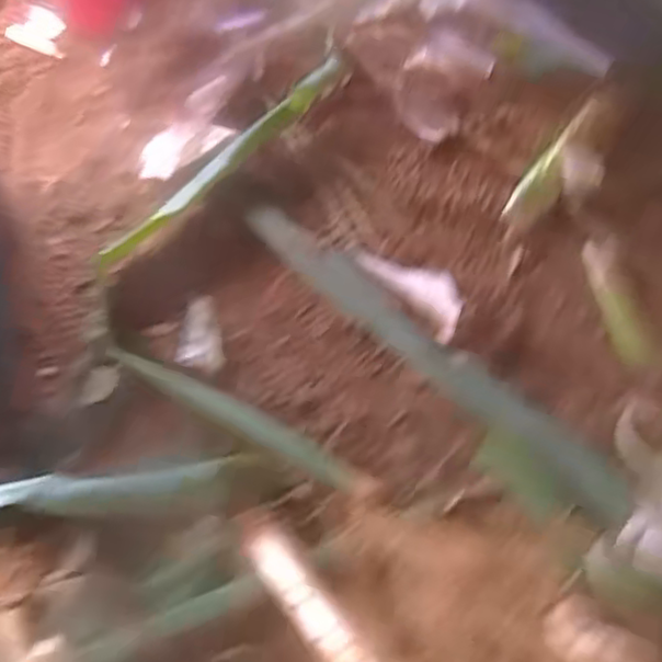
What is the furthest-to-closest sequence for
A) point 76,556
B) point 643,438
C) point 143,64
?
point 143,64, point 643,438, point 76,556

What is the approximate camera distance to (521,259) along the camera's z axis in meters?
0.562

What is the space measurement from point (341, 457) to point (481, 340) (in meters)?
0.133

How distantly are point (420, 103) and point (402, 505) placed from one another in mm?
316

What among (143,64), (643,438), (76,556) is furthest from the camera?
(143,64)

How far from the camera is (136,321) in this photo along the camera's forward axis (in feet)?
1.733

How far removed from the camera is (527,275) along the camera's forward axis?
1.836ft

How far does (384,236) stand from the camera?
55.8 cm

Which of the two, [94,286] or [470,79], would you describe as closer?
[94,286]

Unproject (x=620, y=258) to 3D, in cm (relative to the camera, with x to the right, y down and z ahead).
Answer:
(21.1, -5.4, 55.8)

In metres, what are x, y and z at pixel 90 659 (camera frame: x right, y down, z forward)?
(-0.146, 0.199, 0.439)

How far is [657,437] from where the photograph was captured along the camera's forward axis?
0.515 m

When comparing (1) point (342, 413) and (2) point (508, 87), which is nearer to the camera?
(1) point (342, 413)

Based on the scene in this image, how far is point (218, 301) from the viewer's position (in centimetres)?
54.0

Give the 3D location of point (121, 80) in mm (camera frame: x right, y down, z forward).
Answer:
(-181, -217, 608)

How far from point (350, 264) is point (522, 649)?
10.85 inches

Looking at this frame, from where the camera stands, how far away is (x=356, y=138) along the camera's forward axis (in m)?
0.594

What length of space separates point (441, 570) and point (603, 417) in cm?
16.3

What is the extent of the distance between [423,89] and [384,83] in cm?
3.3

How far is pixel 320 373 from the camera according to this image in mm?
529

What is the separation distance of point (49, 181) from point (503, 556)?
43.7 centimetres

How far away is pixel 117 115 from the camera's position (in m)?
0.598

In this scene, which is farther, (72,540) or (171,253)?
(171,253)
